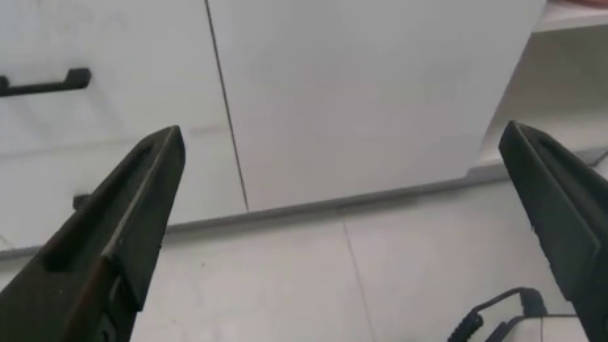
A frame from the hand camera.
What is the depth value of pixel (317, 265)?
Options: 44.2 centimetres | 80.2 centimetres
80.2 centimetres
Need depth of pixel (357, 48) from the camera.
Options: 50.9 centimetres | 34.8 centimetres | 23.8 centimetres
50.9 centimetres
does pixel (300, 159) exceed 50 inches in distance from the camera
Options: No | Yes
No
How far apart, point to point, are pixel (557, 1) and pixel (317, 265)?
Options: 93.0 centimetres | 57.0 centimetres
57.0 centimetres
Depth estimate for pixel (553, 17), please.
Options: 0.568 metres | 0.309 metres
0.568 metres
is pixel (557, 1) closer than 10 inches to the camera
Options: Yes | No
No
